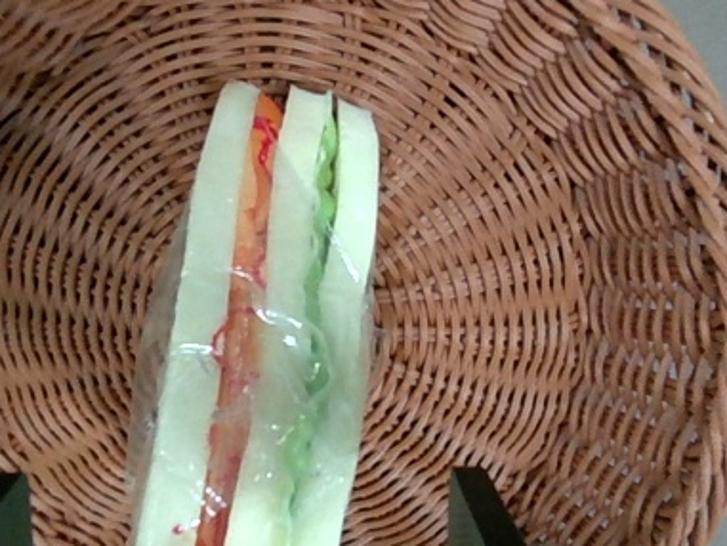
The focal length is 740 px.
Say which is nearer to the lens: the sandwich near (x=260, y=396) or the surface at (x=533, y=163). The sandwich near (x=260, y=396)
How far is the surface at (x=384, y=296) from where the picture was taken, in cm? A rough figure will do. 25 centimetres
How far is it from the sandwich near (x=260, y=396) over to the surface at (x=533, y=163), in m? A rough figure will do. 0.12 metres
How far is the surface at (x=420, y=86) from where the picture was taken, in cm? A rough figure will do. 23 centimetres
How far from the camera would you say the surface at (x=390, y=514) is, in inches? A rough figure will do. 11 inches
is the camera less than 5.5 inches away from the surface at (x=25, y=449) No
